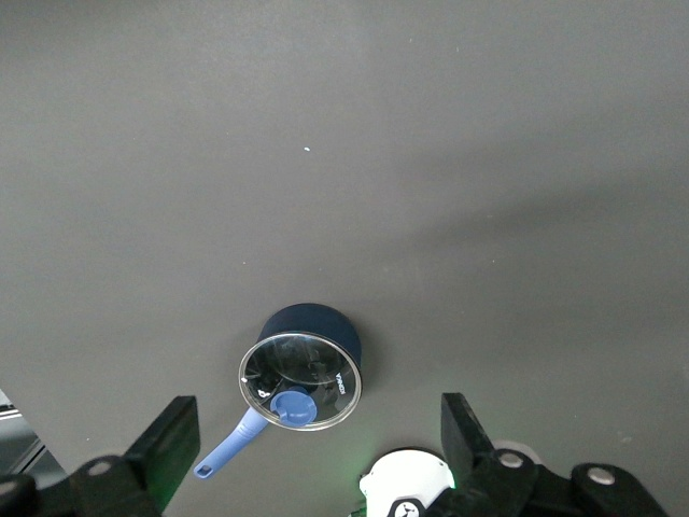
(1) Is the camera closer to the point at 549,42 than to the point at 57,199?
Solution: Yes.
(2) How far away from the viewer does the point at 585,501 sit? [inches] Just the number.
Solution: 5.3
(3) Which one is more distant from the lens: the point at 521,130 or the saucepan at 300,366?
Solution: saucepan at 300,366
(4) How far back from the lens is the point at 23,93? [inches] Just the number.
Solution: 20.4
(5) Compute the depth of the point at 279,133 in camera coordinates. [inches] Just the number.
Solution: 20.3
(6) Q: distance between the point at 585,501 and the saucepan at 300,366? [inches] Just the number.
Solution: 18.5
